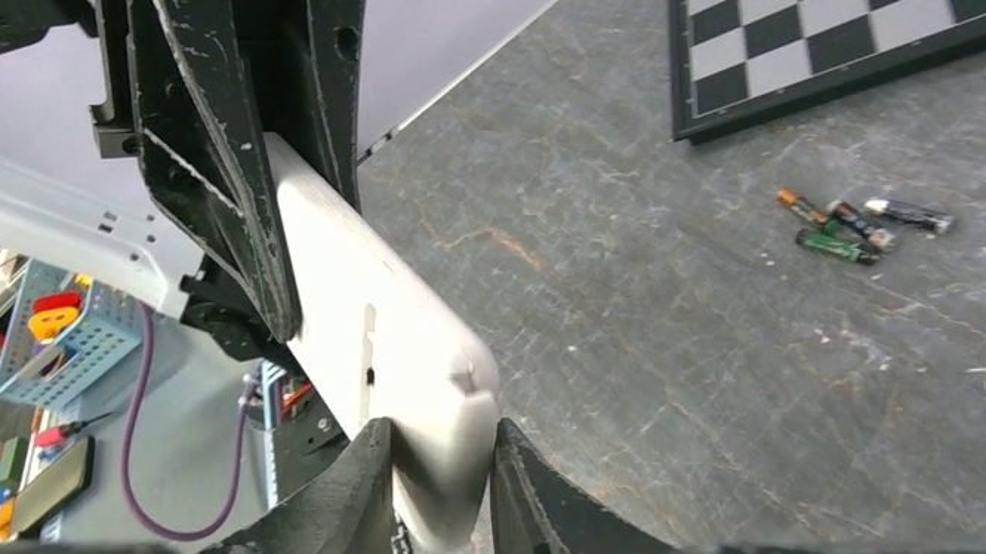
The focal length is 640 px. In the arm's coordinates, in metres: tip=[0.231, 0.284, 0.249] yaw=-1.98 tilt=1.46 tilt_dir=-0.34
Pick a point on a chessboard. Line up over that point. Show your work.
Chessboard: at (769, 55)
Where the gripper would land: (443, 429)
Gap right in the picture ≈ 0.114 m
Gap up in the picture ≈ 0.327 m
Picture right, in the arm's axes = (cos(yaw), sin(yaw)) = (cos(-1.98), sin(-1.98)) = (-0.398, -0.917)
Picture up, in the arm's axes = (-sin(yaw), cos(yaw)) = (0.917, -0.398)
Move = gap right × picture right + gap up × picture up = 0.114 × (-0.398, -0.917) + 0.327 × (0.917, -0.398) = (0.254, -0.235) m
New position = tip + move = (0.231, 0.284) + (0.254, -0.235) = (0.485, 0.049) m
Distance to move = √(0.254² + (-0.235)²) = 0.346 m
Lined up to begin with (within 0.02 m)? 0.346 ≥ 0.02, so no
